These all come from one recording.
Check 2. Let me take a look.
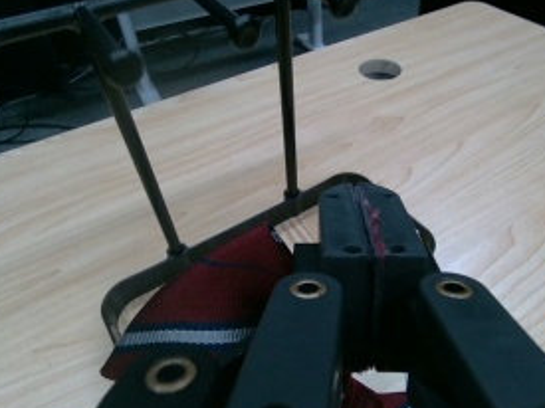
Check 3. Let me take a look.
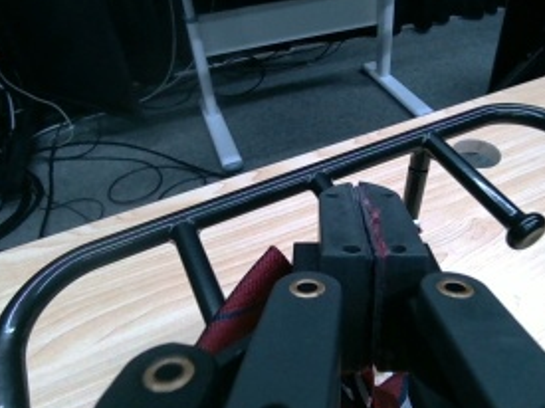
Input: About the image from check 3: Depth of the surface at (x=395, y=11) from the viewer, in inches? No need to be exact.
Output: 80
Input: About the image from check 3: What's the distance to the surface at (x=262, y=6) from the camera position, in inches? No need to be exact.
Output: 60
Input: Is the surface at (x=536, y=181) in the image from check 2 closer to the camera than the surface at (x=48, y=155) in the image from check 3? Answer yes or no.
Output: Yes
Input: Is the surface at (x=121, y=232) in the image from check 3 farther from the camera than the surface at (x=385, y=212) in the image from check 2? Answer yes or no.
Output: Yes
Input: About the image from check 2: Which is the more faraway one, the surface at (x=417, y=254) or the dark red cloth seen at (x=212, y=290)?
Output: dark red cloth seen at (x=212, y=290)
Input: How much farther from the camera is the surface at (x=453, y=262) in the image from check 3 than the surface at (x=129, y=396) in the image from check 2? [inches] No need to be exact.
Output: 11
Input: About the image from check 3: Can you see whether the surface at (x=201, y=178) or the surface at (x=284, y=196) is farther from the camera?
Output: surface at (x=201, y=178)
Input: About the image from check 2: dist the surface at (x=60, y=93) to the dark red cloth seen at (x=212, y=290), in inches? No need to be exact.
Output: 66
